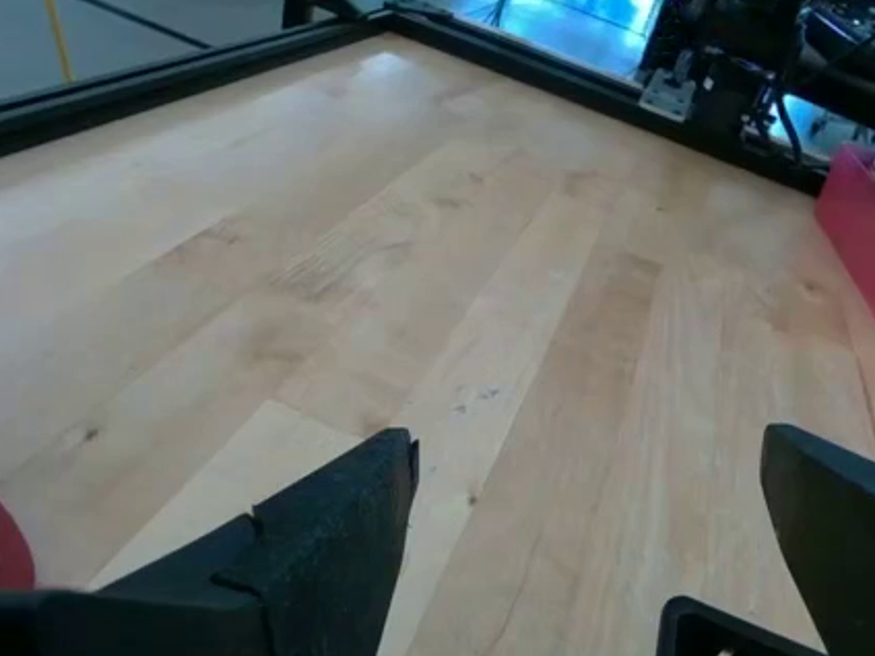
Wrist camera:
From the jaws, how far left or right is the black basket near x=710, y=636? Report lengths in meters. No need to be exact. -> 0.05 m right
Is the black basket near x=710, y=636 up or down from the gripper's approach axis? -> down
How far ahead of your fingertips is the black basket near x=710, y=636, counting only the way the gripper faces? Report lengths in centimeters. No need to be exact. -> 6 cm
